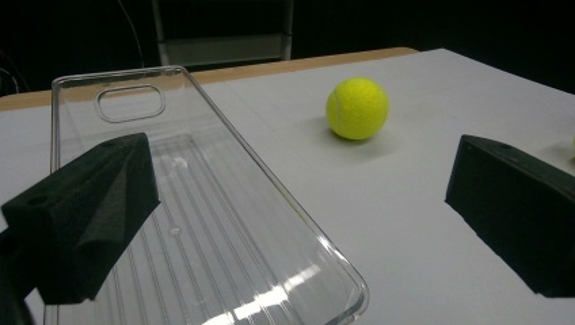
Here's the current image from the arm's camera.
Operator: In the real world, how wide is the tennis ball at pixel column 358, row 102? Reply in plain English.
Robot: I'd put it at 64 mm.
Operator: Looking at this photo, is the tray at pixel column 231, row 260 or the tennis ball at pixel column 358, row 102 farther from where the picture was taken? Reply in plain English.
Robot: The more distant is the tennis ball.
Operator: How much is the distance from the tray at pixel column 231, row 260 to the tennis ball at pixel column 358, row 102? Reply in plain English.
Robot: approx 192 mm
